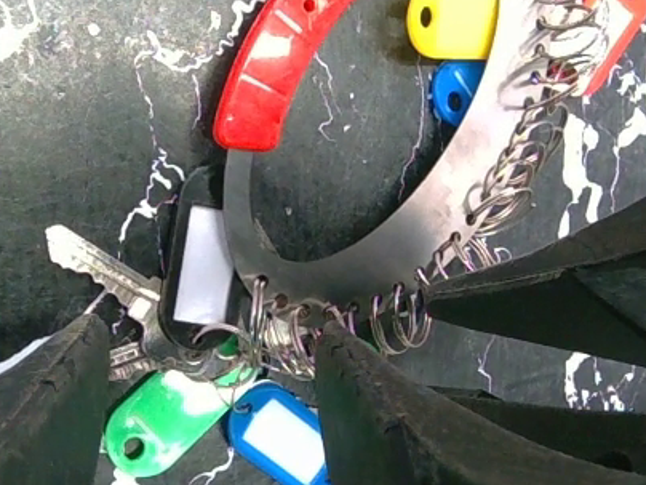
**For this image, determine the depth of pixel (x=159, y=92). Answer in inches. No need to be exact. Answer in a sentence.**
Judging by eye, pixel (x=159, y=92) is 7 inches from the camera.

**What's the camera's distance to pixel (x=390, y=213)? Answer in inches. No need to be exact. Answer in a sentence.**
The estimated depth of pixel (x=390, y=213) from the camera is 8 inches.

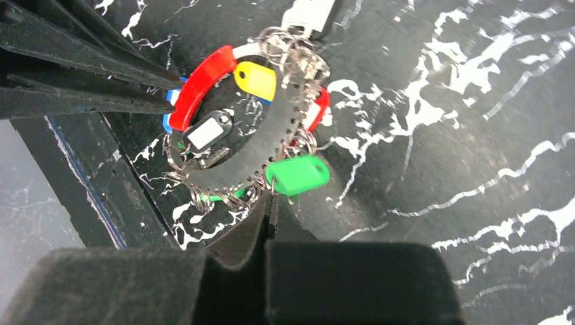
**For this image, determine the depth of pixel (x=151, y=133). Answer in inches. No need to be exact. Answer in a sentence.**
Judging by eye, pixel (x=151, y=133) is 11 inches from the camera.

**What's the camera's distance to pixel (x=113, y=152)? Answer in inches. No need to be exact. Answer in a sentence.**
The estimated depth of pixel (x=113, y=152) from the camera is 12 inches.

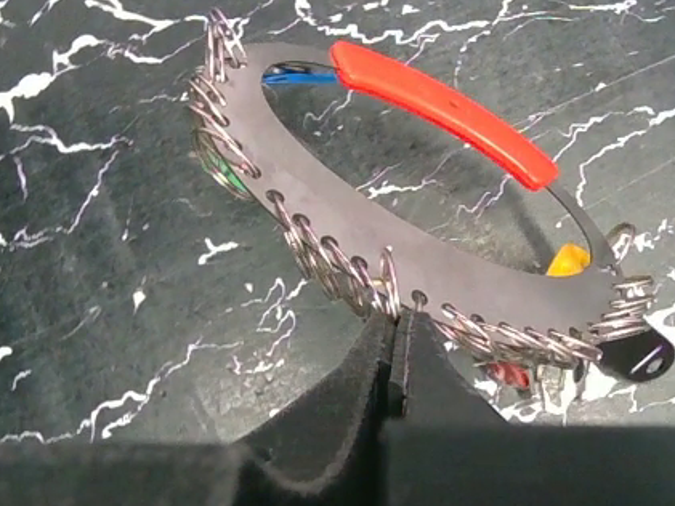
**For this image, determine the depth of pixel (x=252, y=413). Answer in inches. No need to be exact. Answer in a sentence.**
Judging by eye, pixel (x=252, y=413) is 11 inches from the camera.

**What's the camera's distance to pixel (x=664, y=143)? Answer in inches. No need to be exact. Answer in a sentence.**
The estimated depth of pixel (x=664, y=143) from the camera is 10 inches.

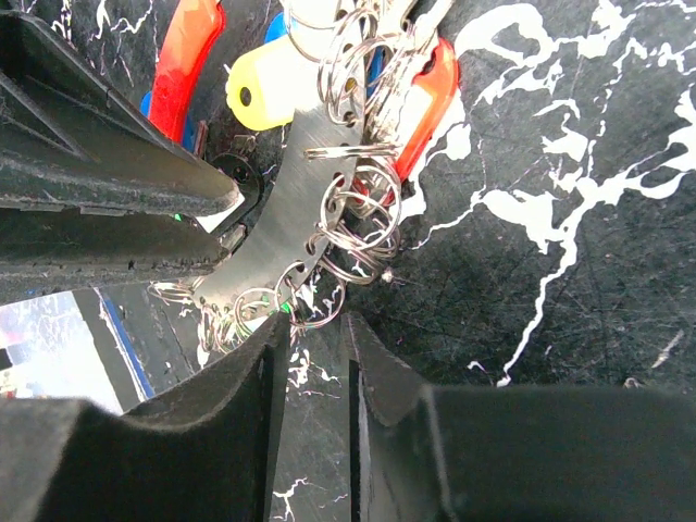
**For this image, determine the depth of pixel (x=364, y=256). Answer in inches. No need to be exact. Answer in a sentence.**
Judging by eye, pixel (x=364, y=256) is 5 inches from the camera.

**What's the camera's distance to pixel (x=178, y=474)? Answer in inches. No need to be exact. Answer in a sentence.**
The estimated depth of pixel (x=178, y=474) from the camera is 2 inches.

